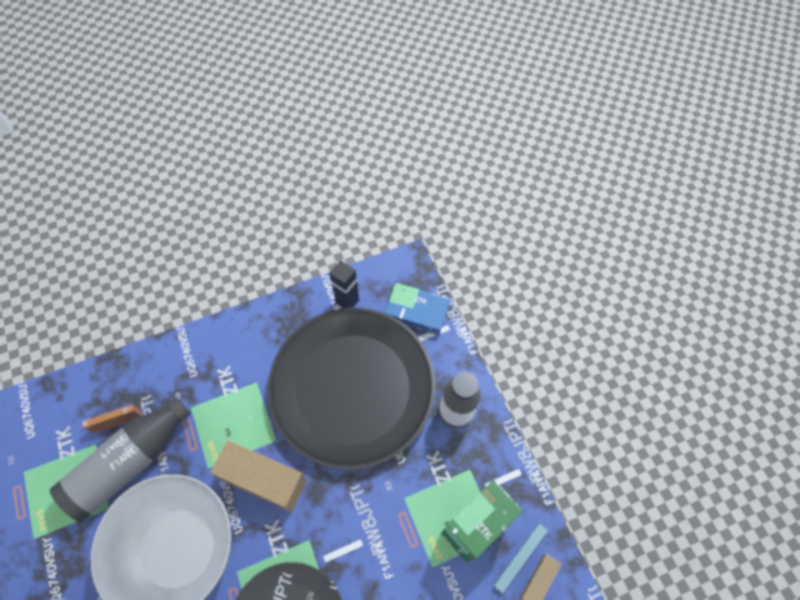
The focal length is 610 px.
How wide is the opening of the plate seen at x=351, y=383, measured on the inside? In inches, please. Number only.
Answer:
8
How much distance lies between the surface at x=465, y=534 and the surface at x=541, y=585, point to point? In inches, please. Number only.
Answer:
5
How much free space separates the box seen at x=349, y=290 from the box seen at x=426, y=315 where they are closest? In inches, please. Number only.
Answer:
2
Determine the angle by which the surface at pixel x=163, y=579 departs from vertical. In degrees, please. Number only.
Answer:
89
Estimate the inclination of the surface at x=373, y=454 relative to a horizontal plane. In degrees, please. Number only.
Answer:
35
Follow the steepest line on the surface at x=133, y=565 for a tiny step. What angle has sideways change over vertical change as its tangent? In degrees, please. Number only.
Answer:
47
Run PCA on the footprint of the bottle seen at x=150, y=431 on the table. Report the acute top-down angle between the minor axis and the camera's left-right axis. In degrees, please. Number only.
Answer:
44
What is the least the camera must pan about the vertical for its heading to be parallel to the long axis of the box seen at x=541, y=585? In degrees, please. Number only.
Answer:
34
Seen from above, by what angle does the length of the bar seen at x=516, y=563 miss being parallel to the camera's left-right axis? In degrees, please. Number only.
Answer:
49
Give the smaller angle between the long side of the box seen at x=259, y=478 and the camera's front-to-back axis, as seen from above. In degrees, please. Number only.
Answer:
68
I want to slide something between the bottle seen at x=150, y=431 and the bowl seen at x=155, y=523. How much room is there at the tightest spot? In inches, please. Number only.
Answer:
1
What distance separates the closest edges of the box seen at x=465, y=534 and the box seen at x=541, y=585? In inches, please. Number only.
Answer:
2
